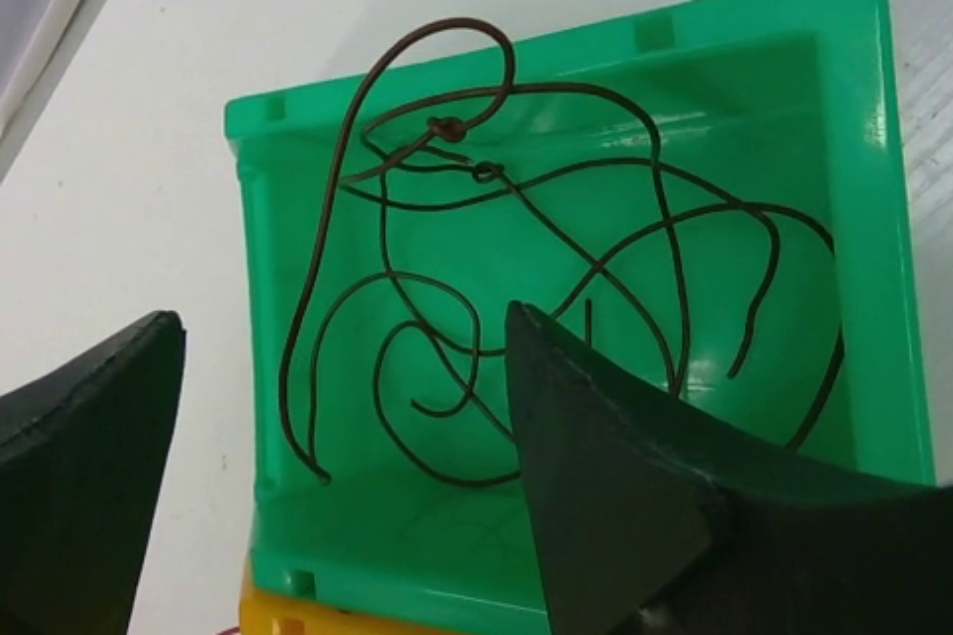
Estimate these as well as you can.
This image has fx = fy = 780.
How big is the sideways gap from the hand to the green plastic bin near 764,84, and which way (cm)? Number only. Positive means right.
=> +8.7
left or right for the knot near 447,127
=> right
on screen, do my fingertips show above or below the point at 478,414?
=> above
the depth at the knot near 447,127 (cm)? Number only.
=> 16.4
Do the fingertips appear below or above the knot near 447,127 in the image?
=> below
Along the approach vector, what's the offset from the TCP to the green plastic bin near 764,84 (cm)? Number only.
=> 4.4
